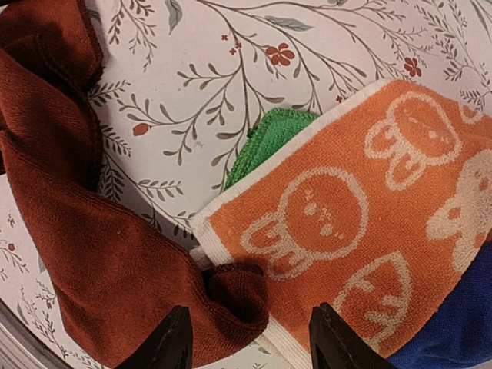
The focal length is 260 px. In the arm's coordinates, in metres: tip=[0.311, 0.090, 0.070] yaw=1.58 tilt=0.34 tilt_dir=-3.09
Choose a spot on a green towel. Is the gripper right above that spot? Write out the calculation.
Green towel: pixel (269, 138)
Going straight down, the gripper lands at: (251, 290)
Offset right in the image ≈ 0.011 m
Offset up in the image ≈ 0.070 m
Image right, in the arm's axes = (cos(yaw), sin(yaw)) = (cos(1.58), sin(1.58)) = (-0.009, 1.000)
Image up, in the arm's axes = (-sin(yaw), cos(yaw)) = (-1.000, -0.009)
Move = offset right · image right + offset up · image up = 0.011 · (-0.009, 1.000) + 0.070 · (-1.000, -0.009) = (-0.070, 0.010) m
Goal = tip + move = (0.311, 0.090) + (-0.070, 0.010) = (0.241, 0.100) m
Distance to move = √((-0.070)² + 0.010²) = 0.071 m
Lined up (within 0.02 m)? 0.071 ≥ 0.02, so no
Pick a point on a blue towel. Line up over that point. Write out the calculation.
Blue towel: pixel (453, 323)
Going straight down, the gripper lands at: (251, 290)
Offset right in the image ≈ 0.100 m
Offset up in the image ≈ -0.018 m
Image right, in the arm's axes = (cos(yaw), sin(yaw)) = (cos(1.58), sin(1.58)) = (-0.009, 1.000)
Image up, in the arm's axes = (-sin(yaw), cos(yaw)) = (-1.000, -0.009)
Move = offset right · image right + offset up · image up = 0.100 · (-0.009, 1.000) + (-0.018) · (-1.000, -0.009) = (0.017, 0.100) m
Goal = tip + move = (0.311, 0.090) + (0.017, 0.100) = (0.328, 0.190) m
Distance to move = √(0.017² + 0.100²) = 0.101 m
Lined up before moving (within 0.02 m)? 0.101 ≥ 0.02, so no
